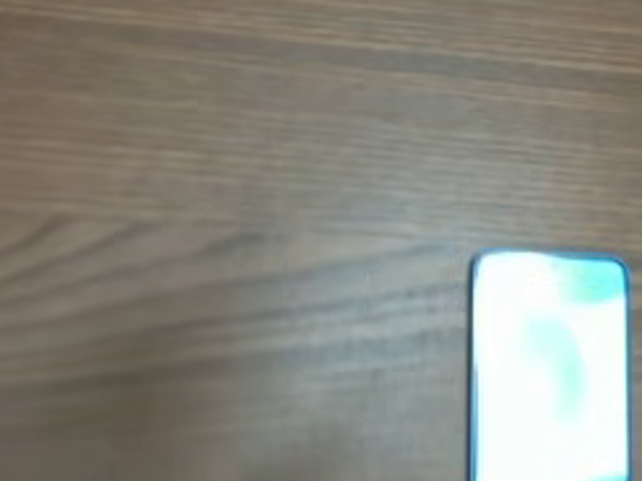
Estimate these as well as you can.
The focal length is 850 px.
Operator: Between the surface at (84, 196) and the surface at (599, 422), how far is it?
Robot: That's roughly 249 millimetres.
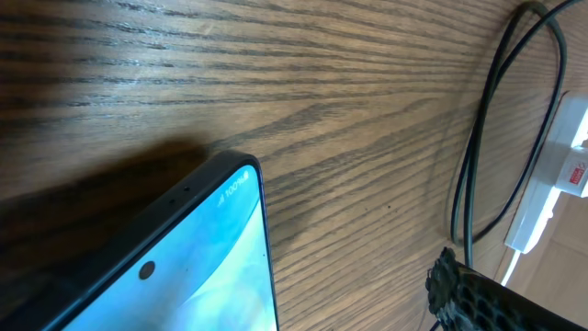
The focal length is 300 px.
Operator: Between the surface at (523, 115) and the surface at (475, 150), how far is it?
Robot: That's roughly 110 millimetres.
